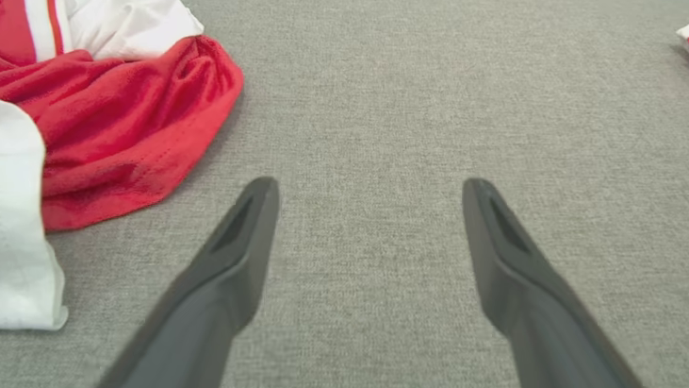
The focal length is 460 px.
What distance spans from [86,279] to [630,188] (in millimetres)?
234

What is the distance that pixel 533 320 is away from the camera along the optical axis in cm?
7.2

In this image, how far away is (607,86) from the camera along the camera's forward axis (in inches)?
10.32

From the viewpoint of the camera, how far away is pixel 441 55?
0.926 feet

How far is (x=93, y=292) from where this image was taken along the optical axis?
0.563 ft

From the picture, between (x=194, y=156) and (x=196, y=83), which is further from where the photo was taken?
(x=196, y=83)

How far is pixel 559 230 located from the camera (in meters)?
0.191

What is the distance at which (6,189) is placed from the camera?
5.69 inches

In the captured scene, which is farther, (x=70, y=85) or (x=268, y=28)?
(x=268, y=28)

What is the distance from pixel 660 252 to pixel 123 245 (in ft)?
0.713

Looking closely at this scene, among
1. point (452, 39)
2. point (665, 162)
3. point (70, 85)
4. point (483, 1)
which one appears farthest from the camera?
point (483, 1)

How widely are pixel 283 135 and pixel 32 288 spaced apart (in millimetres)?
119

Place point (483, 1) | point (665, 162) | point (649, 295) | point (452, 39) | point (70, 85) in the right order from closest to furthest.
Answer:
point (649, 295), point (70, 85), point (665, 162), point (452, 39), point (483, 1)

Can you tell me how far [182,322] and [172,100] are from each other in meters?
0.175

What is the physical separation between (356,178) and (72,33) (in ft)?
0.531

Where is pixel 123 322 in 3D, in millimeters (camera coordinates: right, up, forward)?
(-77, -45, 165)

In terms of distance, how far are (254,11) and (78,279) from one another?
225 millimetres

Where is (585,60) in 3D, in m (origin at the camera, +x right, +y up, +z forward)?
(0.154, 0.085, 0.282)

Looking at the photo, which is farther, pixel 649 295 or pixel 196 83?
pixel 196 83

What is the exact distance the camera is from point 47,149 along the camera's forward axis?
185mm

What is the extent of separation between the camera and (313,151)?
8.64 inches

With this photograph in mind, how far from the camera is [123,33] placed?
0.771ft

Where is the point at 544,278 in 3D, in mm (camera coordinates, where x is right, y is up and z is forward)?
(33, -14, 76)
